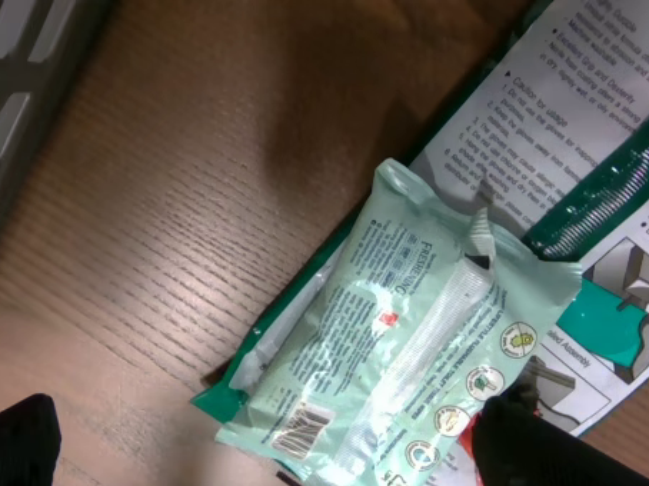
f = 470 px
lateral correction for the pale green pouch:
right
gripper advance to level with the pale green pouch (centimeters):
6.5
